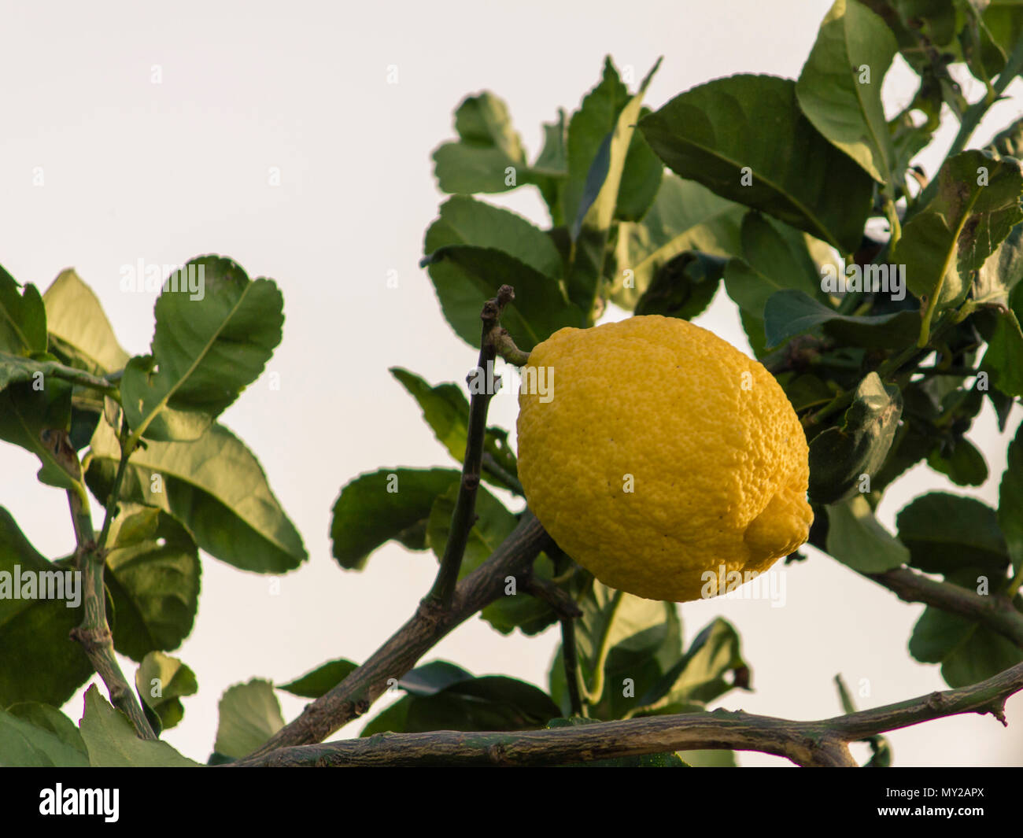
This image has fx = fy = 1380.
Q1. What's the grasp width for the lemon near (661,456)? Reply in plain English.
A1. The true width of the lemon near (661,456) is 70 mm.

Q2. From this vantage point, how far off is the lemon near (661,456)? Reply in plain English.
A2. The distance from the camera to the lemon near (661,456) is 358 mm.

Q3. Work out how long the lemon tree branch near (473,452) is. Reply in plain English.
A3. At full length, the lemon tree branch near (473,452) measures close to 89 mm.

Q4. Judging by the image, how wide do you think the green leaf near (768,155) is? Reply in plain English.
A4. To fit around the green leaf near (768,155), the fingers should spread 45 mm.

